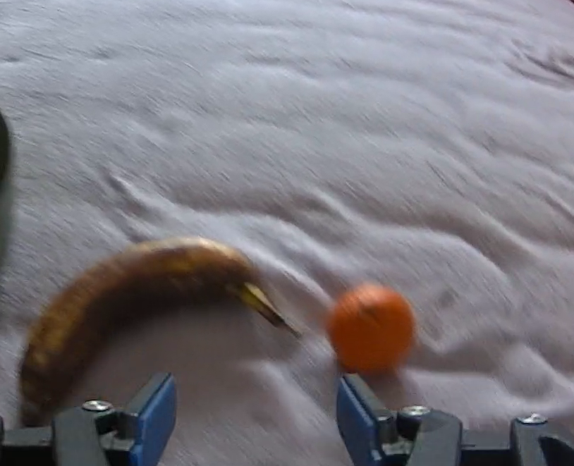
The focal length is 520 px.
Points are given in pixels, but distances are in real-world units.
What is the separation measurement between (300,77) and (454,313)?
29.0 cm

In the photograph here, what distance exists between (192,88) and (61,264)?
0.229m

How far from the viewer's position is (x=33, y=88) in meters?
0.445

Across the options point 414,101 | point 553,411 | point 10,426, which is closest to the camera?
point 10,426

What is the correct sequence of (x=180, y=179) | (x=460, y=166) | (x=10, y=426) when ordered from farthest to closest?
(x=460, y=166) > (x=180, y=179) > (x=10, y=426)

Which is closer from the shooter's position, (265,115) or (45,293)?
(45,293)

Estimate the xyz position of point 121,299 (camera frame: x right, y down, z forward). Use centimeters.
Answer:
(-8.5, 3.4, 26.3)

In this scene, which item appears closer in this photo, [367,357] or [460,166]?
[367,357]

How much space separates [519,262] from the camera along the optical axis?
1.158ft

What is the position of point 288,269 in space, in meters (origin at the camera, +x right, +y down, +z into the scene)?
(0.001, 0.022, 0.317)

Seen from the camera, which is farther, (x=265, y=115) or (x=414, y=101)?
(x=414, y=101)

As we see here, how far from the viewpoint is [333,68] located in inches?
20.86

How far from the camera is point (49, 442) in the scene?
0.278ft

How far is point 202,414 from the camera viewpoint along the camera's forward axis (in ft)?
0.805

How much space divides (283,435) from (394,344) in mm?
72

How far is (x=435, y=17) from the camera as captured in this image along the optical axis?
28.68 inches

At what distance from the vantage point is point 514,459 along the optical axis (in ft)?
0.257

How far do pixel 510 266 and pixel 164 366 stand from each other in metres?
0.242

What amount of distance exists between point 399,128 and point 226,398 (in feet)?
0.969

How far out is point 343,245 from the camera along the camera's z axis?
340mm

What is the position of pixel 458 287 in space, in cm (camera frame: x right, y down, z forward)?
(10.9, 3.4, 32.4)

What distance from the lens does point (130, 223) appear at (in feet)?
1.095

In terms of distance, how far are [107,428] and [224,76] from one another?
435 mm
